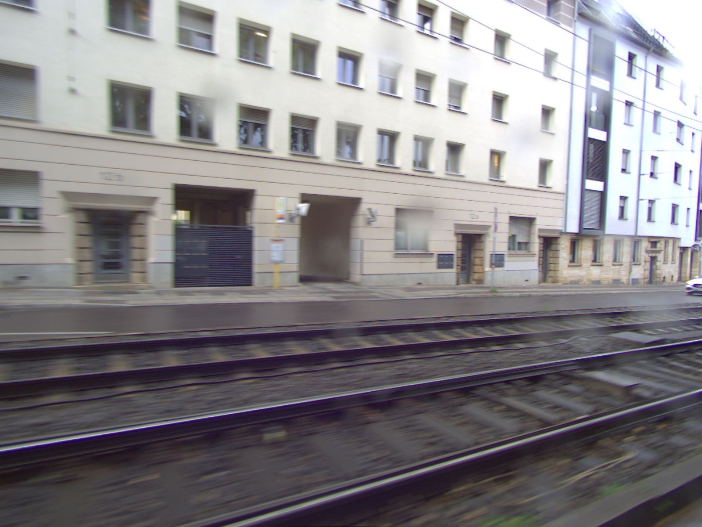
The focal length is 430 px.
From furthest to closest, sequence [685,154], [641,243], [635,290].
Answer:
[685,154] → [641,243] → [635,290]

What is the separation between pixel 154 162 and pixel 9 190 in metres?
4.10

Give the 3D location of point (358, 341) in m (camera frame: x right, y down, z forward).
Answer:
(0.13, 1.31, 7.53)

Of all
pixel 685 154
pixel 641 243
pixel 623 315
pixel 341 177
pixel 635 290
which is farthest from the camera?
pixel 685 154

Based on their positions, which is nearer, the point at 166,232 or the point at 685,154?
the point at 166,232

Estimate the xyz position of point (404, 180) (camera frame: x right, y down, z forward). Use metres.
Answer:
(2.47, -3.65, 19.95)

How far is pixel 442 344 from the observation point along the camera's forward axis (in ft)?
23.7

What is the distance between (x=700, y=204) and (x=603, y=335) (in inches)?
1798

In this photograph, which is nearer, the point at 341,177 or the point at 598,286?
the point at 341,177

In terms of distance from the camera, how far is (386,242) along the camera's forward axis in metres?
19.6

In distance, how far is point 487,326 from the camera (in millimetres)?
9503

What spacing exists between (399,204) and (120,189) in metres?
11.7

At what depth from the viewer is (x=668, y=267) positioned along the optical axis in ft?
121

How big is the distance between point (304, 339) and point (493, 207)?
49.5 ft

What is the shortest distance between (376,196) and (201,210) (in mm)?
9956

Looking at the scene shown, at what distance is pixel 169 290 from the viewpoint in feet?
43.1

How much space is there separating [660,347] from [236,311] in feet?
28.6

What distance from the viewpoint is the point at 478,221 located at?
22832mm

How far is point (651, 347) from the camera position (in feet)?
25.0

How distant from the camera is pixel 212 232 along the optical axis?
15628mm

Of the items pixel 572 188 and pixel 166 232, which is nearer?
pixel 166 232

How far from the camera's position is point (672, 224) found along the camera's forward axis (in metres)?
35.9

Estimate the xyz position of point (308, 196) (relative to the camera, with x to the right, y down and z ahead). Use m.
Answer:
(-1.95, -2.96, 19.85)
